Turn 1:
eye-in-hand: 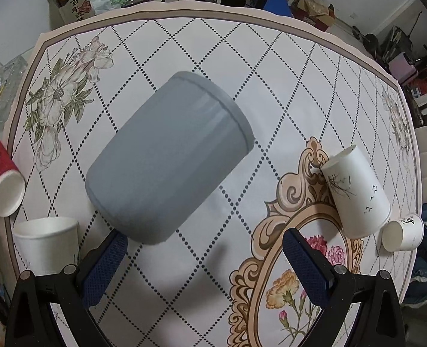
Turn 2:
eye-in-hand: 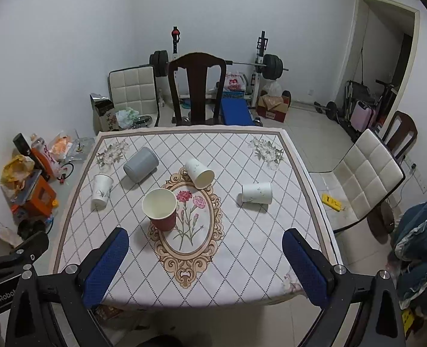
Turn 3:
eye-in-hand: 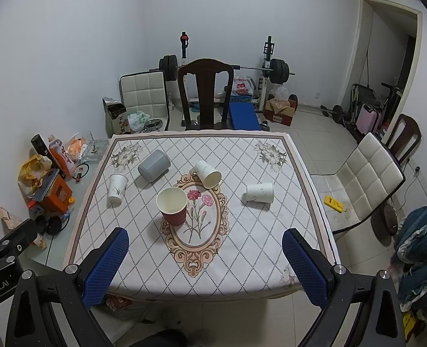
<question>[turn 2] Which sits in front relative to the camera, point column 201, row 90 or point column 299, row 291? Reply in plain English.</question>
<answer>Measured from the camera, the closer of point column 201, row 90 and point column 299, row 291 is point column 299, row 291.</answer>
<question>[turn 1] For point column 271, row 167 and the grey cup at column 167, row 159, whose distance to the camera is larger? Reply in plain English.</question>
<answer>Depth comparison of point column 271, row 167 and the grey cup at column 167, row 159: the farther is point column 271, row 167.</answer>
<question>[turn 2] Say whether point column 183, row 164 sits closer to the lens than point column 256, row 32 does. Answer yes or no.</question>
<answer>Yes.</answer>
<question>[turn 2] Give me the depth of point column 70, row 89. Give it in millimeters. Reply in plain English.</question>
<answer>The distance between the lens and point column 70, row 89 is 747 millimeters.</answer>
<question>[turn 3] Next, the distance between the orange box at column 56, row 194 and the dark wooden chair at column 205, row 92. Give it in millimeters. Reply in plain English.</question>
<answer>A string stretched from the orange box at column 56, row 194 to the dark wooden chair at column 205, row 92 would measure 1186 millimeters.</answer>
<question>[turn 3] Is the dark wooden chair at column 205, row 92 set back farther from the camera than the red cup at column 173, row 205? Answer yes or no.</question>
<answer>Yes.</answer>
